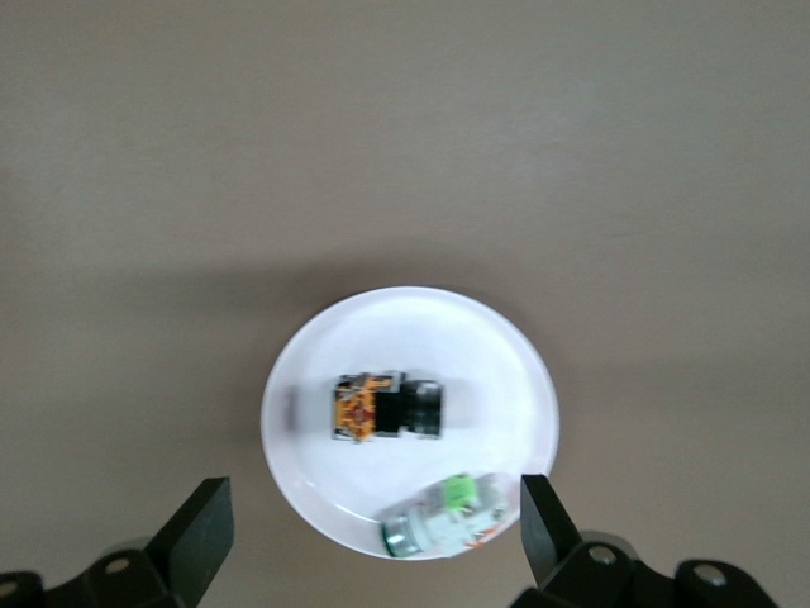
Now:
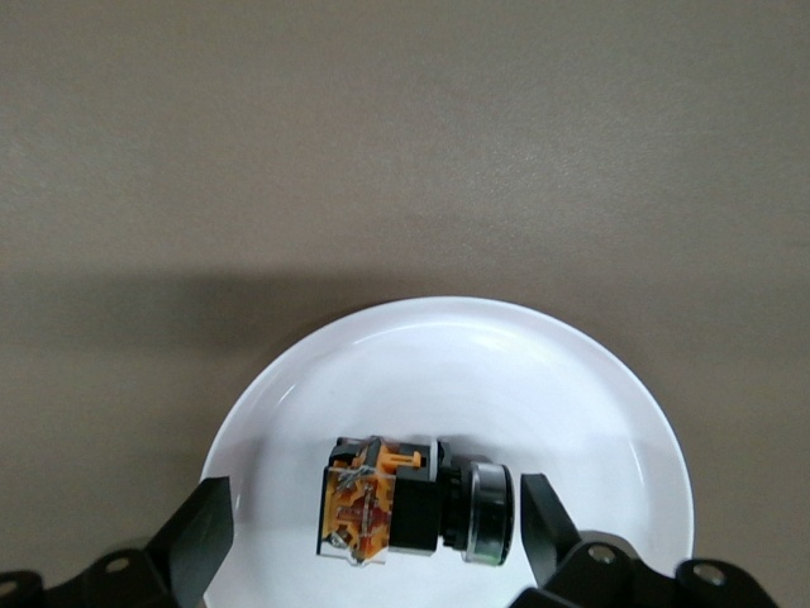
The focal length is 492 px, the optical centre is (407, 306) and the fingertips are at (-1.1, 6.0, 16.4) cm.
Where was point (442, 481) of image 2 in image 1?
[402, 393]
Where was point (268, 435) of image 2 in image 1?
[300, 376]
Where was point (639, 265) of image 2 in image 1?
[520, 256]
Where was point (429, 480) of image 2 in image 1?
[394, 392]
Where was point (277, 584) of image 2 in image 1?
[312, 461]
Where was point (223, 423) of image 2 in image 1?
[272, 371]
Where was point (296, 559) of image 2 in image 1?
[321, 444]
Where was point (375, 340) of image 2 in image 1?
[359, 314]
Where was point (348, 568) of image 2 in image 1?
[352, 445]
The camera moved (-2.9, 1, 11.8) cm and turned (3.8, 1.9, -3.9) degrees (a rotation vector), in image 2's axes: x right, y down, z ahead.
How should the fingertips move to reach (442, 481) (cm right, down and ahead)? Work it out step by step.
Match in image 1: (402, 393)
Lens distortion: small
Corrected for the turn = (402, 393) rotated by (-3.8, -1.9, 3.9) degrees = (378, 426)
Parallax in x = 378 - 442 = -64 px
Pixels from centre = 378 - 407 = -29 px
Depth = (focal length · move right - pixels from centre · move ahead) / parallax = (492 · (-2.9) - (-29) · 11.8) / (-64) = (-1426.8 - (-342.2)) / (-64) = -1084.6 / (-64) = 16.9 cm
Right of the camera = (x - centre x) · depth / focal length = (442 - 407) · 16.9 / 492 = 1.2 cm
Down from the camera = (y - centre y) · depth / focal length = (481 - 306) · 16.9 / 492 = 6.0 cm
From the fingertips = (right, down, depth) - fingertips = (1.2, 6.0, 16.9) - (-1.1, 6.0, 16.4) = (2.3, 0.0, 0.5) cm
Between the fingers? maybe
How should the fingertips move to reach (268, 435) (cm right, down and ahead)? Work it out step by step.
Match in image 1: (300, 376)
Lens distortion: small
Corrected for the turn = (300, 376) rotated by (-3.8, -1.9, 3.9) degrees = (276, 402)
Parallax in y = 402 - 435 = -33 px
Pixels from centre = 402 - 306 = 96 px
Depth = (focal length · move down - pixels from centre · move ahead) / parallax = (492 · 1 - 96 · 11.8) / (-33) = (492 - 1132.8) / (-33) = -640.8 / (-33) = 19.4 cm
Right of the camera = (x - centre x) · depth / focal length = (268 - 407) · 19.4 / 492 = -5.5 cm
Down from the camera = (y - centre y) · depth / focal length = (435 - 306) · 19.4 / 492 = 5.1 cm
From the fingertips = (right, down, depth) - fingertips = (-5.5, 5.1, 19.4) - (-1.1, 6.0, 16.4) = (-4.4, -0.9, 3.0) cm
Between the fingers? no
